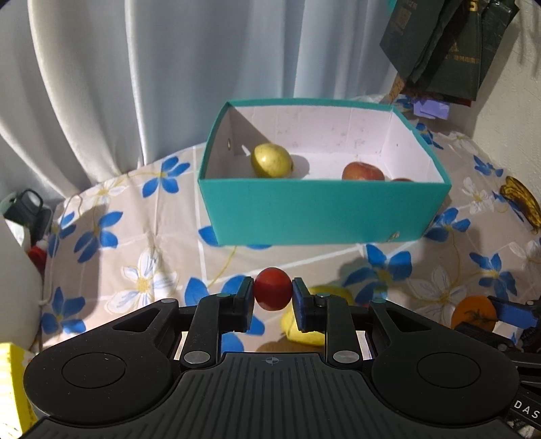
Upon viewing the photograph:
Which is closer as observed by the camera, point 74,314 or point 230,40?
point 74,314

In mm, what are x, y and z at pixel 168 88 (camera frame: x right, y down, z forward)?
(-176, -232, 365)

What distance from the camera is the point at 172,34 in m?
0.30

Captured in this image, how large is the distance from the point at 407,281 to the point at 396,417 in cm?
28.3

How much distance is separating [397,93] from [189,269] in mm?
516

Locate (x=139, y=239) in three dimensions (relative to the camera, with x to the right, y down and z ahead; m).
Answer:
(-0.189, 0.025, 0.329)

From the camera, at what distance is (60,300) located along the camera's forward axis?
0.855 ft

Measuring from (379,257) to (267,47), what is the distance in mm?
427

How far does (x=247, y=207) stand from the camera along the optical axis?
0.872 ft

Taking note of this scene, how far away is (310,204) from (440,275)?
0.680 feet

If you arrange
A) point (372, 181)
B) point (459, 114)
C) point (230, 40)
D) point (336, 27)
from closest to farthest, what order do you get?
point (372, 181)
point (230, 40)
point (336, 27)
point (459, 114)

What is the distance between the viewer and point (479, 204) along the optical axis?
14.17 inches

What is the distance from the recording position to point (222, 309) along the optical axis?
94 millimetres

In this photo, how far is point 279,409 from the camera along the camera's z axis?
0.04 metres

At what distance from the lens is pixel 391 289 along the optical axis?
10.75 inches

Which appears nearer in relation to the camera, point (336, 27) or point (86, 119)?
point (86, 119)

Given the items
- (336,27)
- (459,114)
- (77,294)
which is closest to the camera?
(77,294)

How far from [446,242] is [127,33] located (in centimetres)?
56.9

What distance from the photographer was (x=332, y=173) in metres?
0.41

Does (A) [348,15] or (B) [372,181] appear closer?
(B) [372,181]

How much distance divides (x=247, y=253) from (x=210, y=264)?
48mm

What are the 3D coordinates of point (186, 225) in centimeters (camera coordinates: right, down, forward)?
(-12.0, 0.4, 34.6)

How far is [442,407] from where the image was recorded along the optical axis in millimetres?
35
